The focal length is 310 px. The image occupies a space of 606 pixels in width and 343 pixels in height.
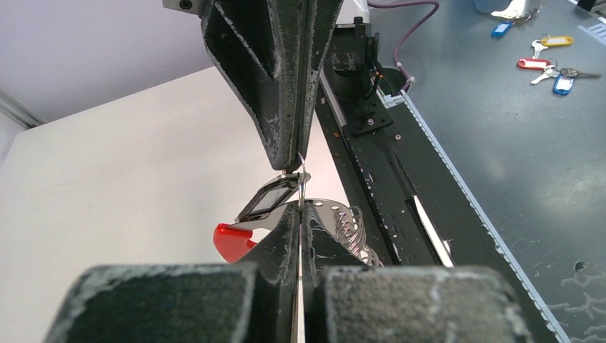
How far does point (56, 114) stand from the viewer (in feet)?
2.616

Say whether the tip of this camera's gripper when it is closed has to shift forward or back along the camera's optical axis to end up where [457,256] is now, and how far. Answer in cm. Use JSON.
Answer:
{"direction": "forward", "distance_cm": 22.9}

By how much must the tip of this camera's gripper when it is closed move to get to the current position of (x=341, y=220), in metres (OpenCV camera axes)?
(0.021, 0.007, 0.012)

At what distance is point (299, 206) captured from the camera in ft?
0.457

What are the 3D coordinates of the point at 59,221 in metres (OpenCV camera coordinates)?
(-0.451, 0.089, 0.560)

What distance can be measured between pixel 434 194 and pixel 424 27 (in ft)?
1.305

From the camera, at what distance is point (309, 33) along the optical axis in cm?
11.9

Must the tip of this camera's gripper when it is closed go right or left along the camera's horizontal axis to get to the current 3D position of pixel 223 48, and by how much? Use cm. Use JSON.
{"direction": "left", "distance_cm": 3.8}

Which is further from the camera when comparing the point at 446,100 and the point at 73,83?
the point at 73,83

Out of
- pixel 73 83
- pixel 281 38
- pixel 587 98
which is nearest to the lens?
pixel 281 38

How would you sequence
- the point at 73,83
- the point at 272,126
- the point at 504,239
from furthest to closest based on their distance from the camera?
the point at 73,83 > the point at 504,239 > the point at 272,126

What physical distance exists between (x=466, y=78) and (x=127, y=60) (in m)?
0.743

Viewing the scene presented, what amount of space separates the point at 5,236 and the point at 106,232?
21.9 cm

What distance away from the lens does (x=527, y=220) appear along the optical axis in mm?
385

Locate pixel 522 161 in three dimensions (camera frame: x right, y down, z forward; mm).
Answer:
(308, -16, 430)

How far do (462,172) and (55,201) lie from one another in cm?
72.8

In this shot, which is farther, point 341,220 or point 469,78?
point 469,78

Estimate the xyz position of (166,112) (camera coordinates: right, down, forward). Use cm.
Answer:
(-30.1, -13.1, 66.8)

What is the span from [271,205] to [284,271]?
0.277 ft

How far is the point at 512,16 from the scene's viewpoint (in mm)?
592

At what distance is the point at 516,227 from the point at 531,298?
85 millimetres

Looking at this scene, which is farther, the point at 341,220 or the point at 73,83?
the point at 73,83

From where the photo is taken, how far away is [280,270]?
0.238ft

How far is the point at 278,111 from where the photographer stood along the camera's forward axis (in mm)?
128

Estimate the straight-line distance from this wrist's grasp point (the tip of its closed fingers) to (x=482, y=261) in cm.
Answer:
32.2

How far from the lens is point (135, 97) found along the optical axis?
28.56 inches

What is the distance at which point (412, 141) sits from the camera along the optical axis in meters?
0.486
